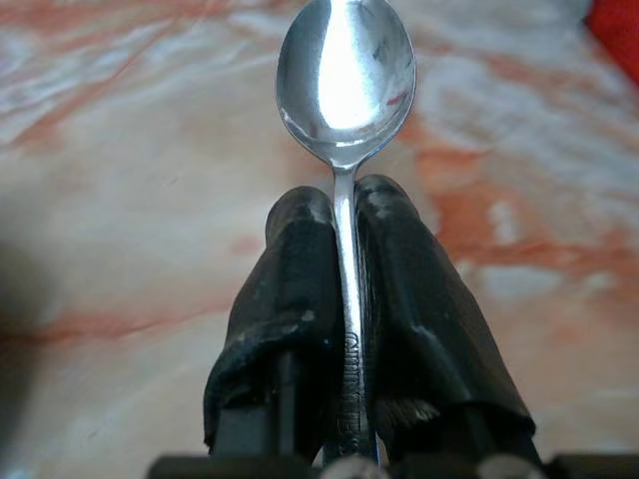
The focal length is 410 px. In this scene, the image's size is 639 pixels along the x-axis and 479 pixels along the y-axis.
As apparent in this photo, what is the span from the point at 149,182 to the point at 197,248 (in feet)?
0.162

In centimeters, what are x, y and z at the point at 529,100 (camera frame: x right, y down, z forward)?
(12.4, -8.1, 23.6)

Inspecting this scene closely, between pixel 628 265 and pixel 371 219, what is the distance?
15.1cm

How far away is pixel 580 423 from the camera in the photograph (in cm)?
13.2

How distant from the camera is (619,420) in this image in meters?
0.133

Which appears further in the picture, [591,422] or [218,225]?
[218,225]

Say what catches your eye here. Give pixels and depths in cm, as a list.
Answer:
- spoon [346, 81]: 11.1 cm

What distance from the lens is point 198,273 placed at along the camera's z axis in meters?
0.166

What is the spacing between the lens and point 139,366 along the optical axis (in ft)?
0.472

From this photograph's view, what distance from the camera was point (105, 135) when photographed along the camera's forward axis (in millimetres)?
216

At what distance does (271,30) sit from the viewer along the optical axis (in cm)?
27.7

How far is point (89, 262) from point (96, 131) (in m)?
0.087

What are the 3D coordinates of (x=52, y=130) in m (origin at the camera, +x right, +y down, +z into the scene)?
(-0.144, -0.058, 0.218)

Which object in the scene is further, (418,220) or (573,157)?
(573,157)

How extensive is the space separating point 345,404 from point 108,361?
0.366 ft

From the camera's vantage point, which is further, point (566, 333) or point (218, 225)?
point (218, 225)

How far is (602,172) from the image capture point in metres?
0.202

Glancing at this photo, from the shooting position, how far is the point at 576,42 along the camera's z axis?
27.5 centimetres
